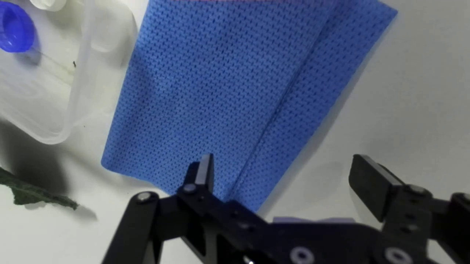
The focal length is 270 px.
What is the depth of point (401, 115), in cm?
16.4
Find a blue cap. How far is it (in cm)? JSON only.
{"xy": [16, 29], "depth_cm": 22.8}
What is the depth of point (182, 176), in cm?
21.8
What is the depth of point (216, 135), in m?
0.195
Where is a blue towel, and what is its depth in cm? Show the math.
Position in the image: (235, 92)
Edge pixels: (132, 52), (327, 113)
Apparent size = sqrt((327 - 132)^2 + (113 - 52)^2) = 204 px
True size ≈ 14.0 cm
Depth = focal length * true size / apparent size = 270 * 14.0 / 204 = 18.5 cm
